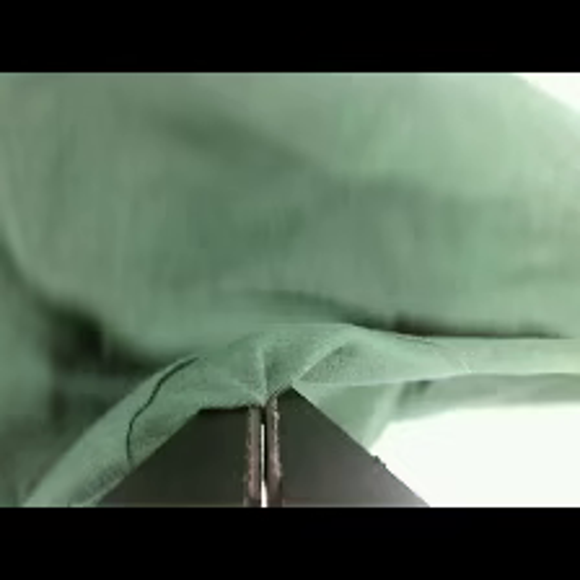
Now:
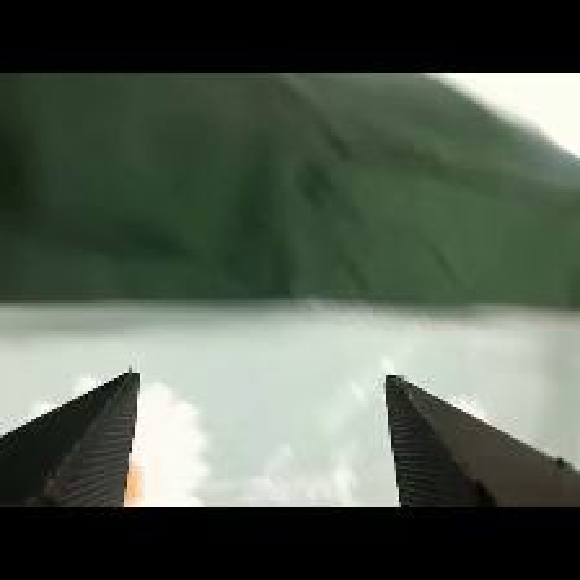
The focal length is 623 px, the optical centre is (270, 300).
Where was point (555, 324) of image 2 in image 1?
out of view
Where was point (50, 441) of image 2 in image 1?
on the gripper
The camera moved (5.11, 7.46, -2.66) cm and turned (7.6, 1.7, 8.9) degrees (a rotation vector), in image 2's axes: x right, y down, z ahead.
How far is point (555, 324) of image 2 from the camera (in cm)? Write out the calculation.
In image 1: out of view, so can't triangulate
Depth ≈ 60.2 cm
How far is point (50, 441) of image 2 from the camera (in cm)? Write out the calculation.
In image 1: it moves with the camera, so can't triangulate
Depth ≈ 8.6 cm
